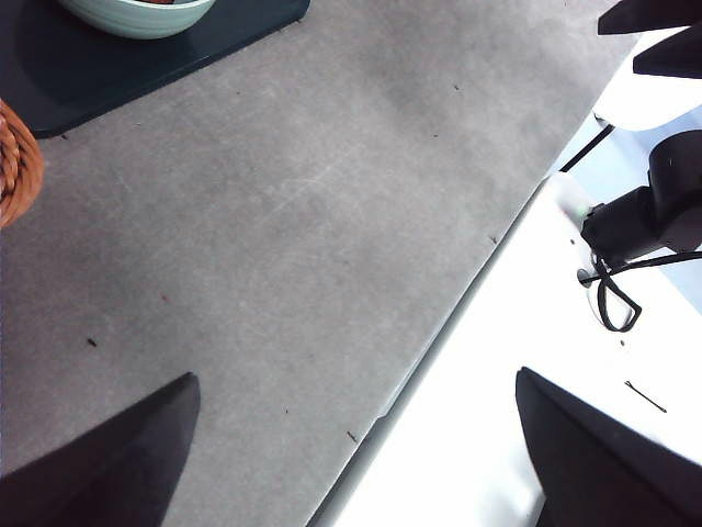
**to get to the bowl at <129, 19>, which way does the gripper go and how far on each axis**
Left 0.134 m; up 0.103 m; forward 0.216 m

